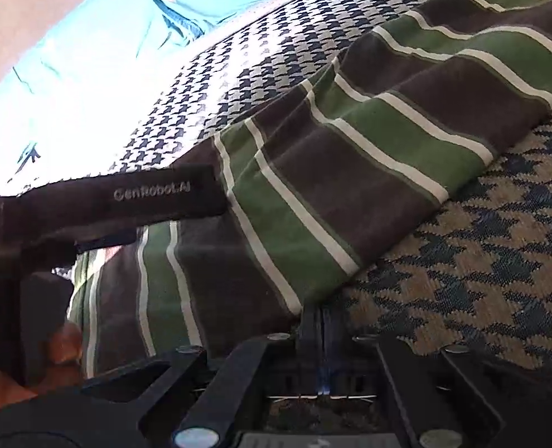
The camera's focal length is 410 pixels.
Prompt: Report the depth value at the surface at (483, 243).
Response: 0.149 meters

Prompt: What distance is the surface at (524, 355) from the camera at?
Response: 0.116 meters

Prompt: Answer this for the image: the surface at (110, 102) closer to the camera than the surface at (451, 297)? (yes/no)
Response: no

